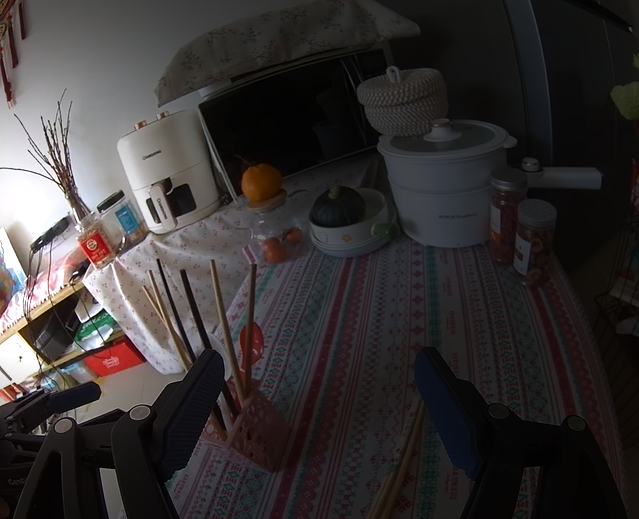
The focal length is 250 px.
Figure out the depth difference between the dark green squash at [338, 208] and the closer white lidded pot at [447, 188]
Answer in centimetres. 11.9 cm
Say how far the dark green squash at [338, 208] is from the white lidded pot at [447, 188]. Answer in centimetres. 20.1 cm
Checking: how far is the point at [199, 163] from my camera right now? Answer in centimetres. 69.2 cm
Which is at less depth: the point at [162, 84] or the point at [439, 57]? the point at [162, 84]
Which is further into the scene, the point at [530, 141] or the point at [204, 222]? the point at [204, 222]
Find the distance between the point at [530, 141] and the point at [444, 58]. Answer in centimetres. 33.5 cm
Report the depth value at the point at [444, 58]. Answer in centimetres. 59.8 cm
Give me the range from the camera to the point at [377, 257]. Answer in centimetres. 54.0 cm
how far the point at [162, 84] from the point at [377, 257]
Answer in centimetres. 55.6 cm
